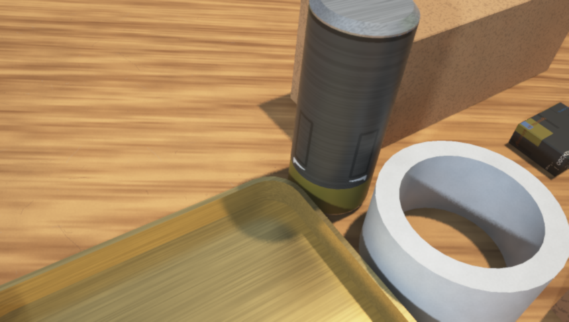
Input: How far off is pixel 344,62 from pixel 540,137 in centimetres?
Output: 19.8
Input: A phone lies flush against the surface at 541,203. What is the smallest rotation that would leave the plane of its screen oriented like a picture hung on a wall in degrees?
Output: 89
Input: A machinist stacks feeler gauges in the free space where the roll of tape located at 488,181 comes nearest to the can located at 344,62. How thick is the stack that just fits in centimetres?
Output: 0.7
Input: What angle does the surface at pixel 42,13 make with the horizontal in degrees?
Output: 0
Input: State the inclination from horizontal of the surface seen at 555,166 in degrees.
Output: 90
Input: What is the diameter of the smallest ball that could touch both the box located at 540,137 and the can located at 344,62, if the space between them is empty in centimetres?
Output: 12.5
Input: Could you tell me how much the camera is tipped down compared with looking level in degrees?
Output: 45
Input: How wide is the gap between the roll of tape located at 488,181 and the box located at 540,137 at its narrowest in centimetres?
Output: 7.1
